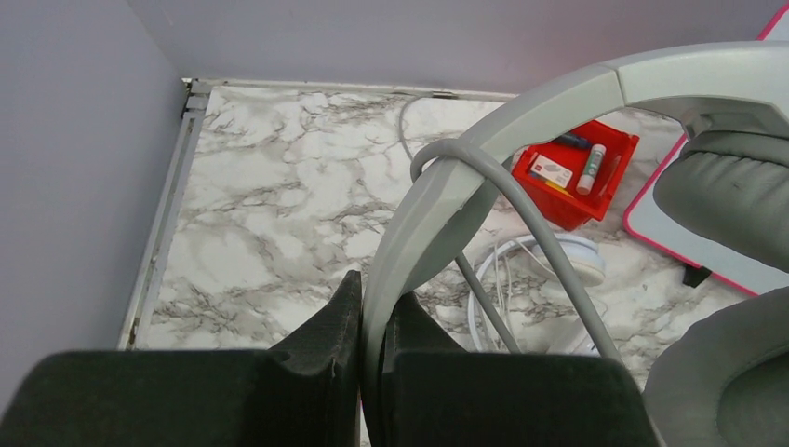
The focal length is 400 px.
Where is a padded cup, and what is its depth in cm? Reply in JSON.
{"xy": [735, 196], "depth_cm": 9.2}
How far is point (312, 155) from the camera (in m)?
0.598
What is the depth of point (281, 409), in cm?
3.9
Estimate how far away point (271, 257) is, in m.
0.541
